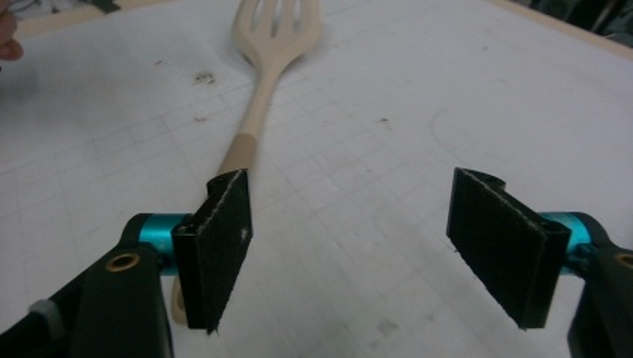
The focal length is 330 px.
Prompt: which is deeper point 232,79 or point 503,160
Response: point 232,79

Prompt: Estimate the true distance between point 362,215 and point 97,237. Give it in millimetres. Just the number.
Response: 148

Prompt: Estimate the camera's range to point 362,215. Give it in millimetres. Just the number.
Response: 188

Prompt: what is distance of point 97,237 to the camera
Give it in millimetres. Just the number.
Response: 179

